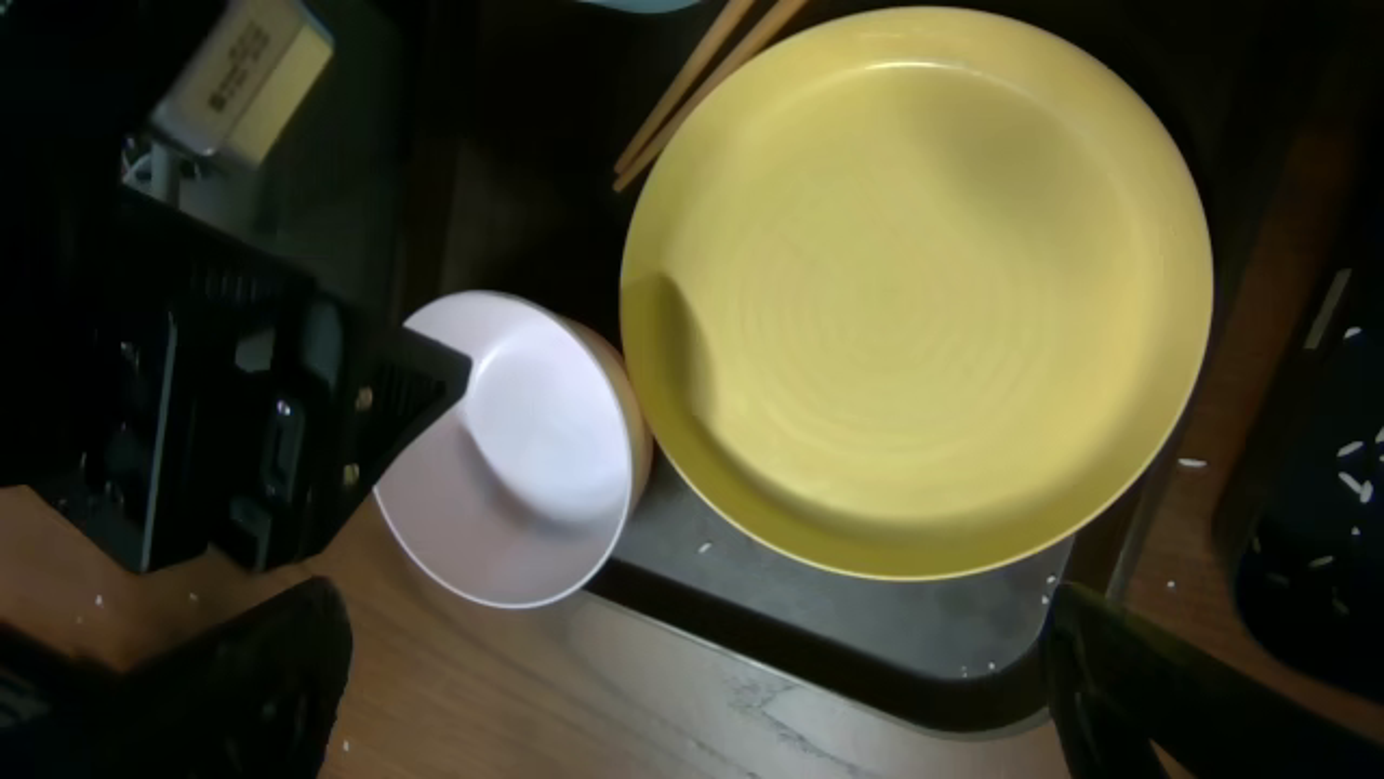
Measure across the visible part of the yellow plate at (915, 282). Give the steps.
Physical span ≈ 18.6 cm
Edge pixels: (621, 294), (1212, 294)
Apparent span = 1212 − 621 = 591 px
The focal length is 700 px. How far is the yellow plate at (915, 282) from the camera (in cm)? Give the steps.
Depth = focal length × physical span / apparent span = 700 × 18.6 / 591 = 22.0 cm
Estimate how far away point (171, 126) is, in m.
0.142
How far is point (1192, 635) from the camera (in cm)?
22.8
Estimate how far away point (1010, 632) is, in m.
0.247
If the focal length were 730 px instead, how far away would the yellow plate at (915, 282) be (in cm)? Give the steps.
Depth = focal length × physical span / apparent span = 730 × 18.6 / 591 = 23.0 cm
